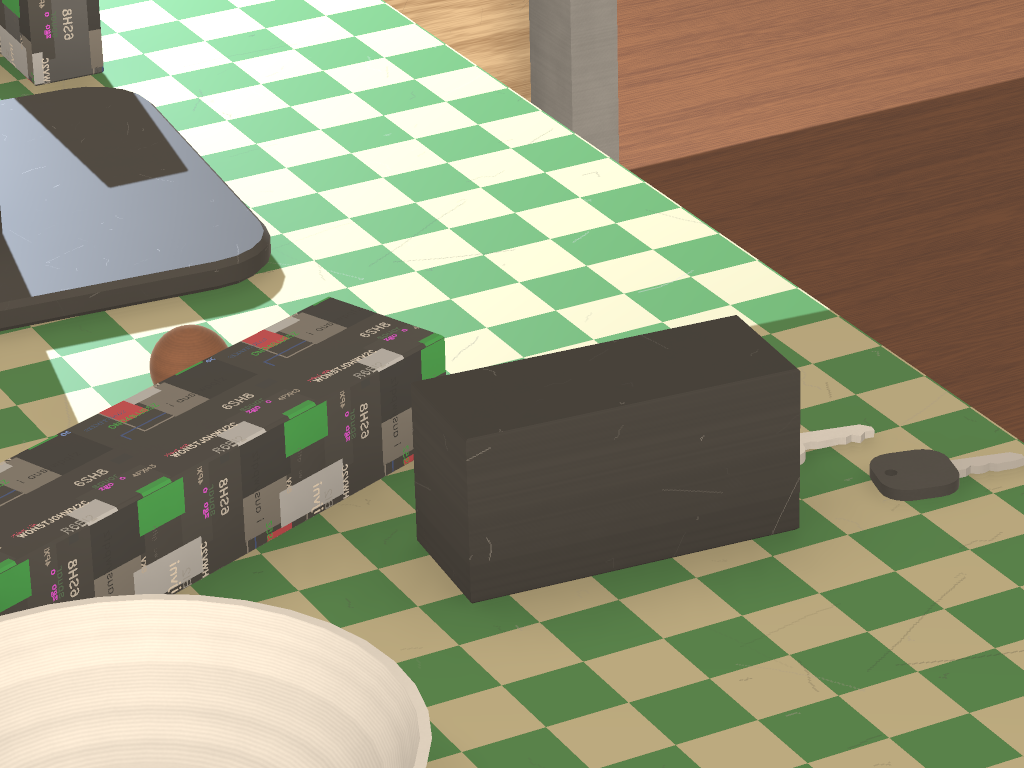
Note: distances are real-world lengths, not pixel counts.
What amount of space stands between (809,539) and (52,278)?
0.290 m

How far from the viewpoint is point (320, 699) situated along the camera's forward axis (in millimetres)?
1061

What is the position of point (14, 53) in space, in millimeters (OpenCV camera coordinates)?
(-185, -123, 1516)

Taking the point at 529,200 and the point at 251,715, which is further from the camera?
the point at 529,200

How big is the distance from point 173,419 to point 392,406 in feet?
0.235

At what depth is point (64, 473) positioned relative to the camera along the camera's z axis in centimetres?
114.5

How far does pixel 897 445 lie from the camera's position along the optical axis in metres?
1.228

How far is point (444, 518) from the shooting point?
3.784 ft

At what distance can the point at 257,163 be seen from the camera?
56.44 inches

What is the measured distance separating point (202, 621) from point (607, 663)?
0.375 feet

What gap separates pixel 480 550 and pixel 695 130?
8.110 ft

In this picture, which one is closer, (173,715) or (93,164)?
(173,715)

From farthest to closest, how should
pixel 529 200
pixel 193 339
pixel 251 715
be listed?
pixel 529 200 > pixel 193 339 > pixel 251 715

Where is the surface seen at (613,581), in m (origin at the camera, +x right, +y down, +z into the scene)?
(0.029, 0.056, 1.157)

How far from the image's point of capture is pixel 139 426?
1170 millimetres

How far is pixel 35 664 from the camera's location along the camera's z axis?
1.075 m

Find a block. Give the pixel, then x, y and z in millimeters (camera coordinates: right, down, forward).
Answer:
[606, 457], at (26, 21, 1144)

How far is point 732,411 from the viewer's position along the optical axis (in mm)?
1155
